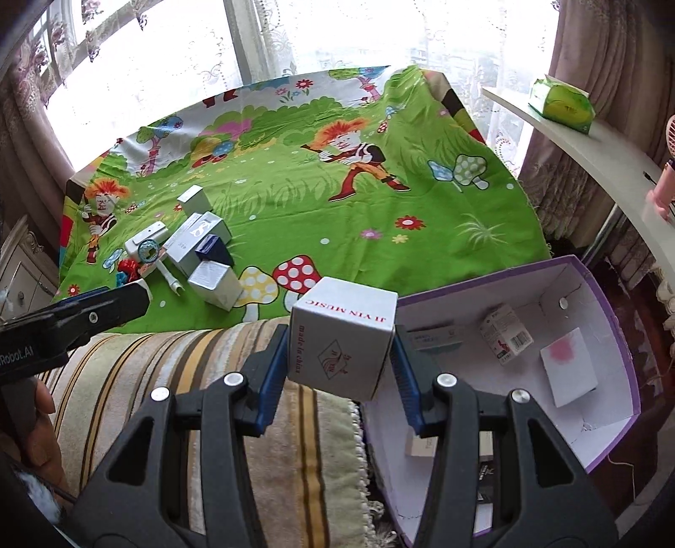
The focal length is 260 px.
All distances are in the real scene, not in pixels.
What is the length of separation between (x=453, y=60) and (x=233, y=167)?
0.643m

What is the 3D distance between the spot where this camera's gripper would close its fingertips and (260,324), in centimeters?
10.9

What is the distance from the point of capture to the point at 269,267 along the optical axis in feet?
0.961

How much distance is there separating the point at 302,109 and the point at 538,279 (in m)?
0.583

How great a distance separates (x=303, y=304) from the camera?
9.9 cm

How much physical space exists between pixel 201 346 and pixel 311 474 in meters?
0.126

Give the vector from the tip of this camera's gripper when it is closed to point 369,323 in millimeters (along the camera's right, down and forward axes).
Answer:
(9, -14, -36)

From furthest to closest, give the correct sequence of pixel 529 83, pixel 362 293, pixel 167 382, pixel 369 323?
pixel 529 83, pixel 167 382, pixel 362 293, pixel 369 323

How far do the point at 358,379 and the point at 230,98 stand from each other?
724 millimetres

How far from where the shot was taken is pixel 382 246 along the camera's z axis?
0.288 m

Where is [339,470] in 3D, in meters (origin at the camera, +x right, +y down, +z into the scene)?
(-0.001, 0.125, 0.118)

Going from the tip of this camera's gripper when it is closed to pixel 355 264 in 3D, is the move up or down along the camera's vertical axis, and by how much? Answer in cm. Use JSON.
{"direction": "up", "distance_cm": 3.3}

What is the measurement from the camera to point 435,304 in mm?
252

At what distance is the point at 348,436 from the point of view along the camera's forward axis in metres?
0.145

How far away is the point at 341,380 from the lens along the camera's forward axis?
9.9 centimetres

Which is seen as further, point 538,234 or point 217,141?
point 217,141

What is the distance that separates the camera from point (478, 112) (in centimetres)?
58.2

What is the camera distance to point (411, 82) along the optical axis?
404 mm

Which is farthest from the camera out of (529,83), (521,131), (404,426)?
(521,131)

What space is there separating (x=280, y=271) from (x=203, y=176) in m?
0.357

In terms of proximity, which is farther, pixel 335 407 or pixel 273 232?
pixel 273 232

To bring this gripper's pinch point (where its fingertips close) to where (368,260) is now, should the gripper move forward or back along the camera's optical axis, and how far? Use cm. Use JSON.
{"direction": "forward", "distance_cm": 14.9}

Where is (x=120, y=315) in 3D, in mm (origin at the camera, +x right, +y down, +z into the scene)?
(-113, 28, 95)

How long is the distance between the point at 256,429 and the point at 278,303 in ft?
0.665

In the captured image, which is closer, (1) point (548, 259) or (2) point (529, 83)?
(1) point (548, 259)

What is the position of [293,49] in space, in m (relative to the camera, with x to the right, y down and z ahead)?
(-0.126, -0.558, 0.506)

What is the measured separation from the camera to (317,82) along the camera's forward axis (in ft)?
1.796
